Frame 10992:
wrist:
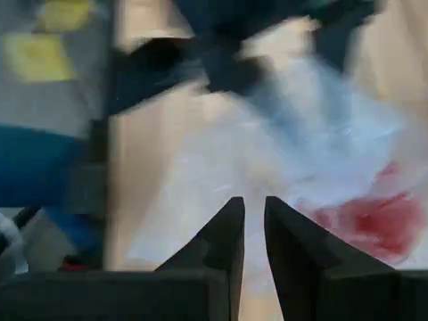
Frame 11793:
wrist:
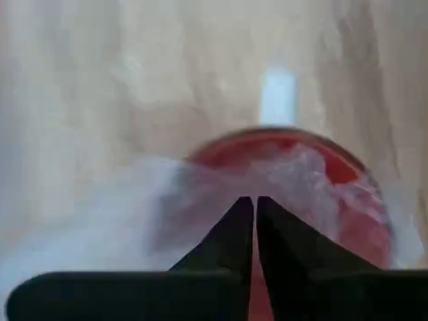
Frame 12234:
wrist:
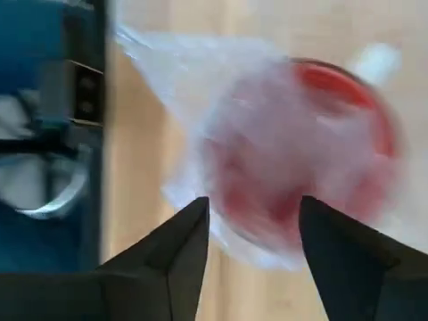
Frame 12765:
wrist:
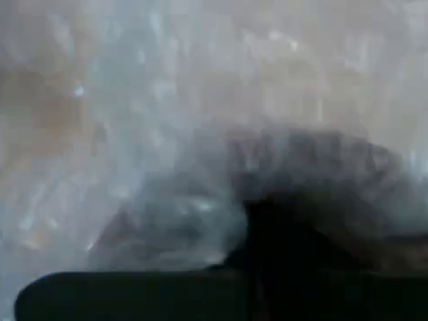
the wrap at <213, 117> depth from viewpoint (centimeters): 14.6
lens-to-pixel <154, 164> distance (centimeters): 15.4
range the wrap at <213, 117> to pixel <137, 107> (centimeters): 4.0
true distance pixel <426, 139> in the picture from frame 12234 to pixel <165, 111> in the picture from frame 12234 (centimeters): 21.2
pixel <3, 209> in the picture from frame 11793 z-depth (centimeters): 21.4
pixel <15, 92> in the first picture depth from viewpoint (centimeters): 116.7
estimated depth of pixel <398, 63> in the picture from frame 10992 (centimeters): 36.5
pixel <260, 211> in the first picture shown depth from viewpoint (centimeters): 27.8
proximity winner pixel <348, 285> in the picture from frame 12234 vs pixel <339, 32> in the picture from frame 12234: pixel <348, 285> in the picture from frame 12234
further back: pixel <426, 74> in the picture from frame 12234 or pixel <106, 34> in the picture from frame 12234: pixel <106, 34> in the picture from frame 12234
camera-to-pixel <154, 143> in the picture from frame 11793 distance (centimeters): 20.3
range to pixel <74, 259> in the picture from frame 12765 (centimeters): 16.8
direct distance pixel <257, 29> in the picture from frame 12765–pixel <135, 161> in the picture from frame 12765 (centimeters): 9.1
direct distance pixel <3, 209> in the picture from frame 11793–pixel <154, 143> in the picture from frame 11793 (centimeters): 11.8
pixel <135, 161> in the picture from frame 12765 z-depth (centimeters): 15.6
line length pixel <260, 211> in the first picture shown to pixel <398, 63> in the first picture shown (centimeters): 28.0
